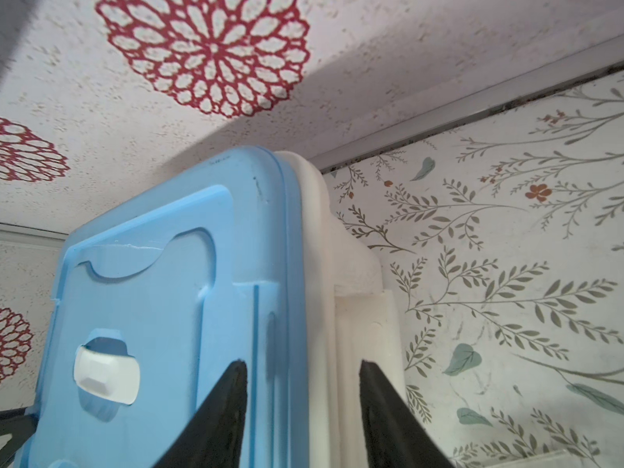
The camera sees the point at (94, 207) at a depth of 20.5 inches.
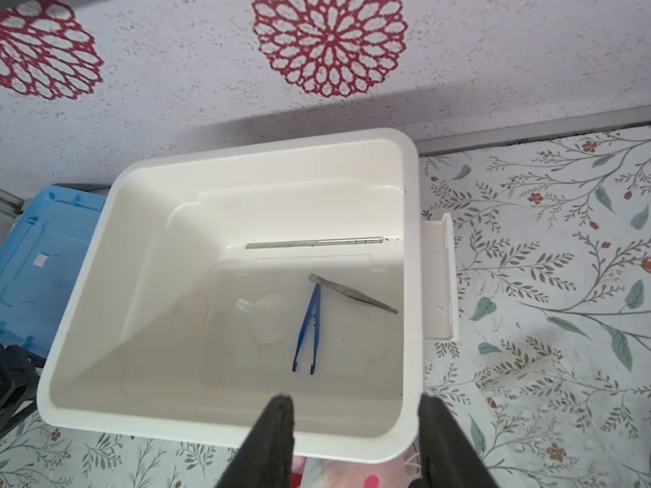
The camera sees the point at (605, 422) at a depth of 12.6 inches.
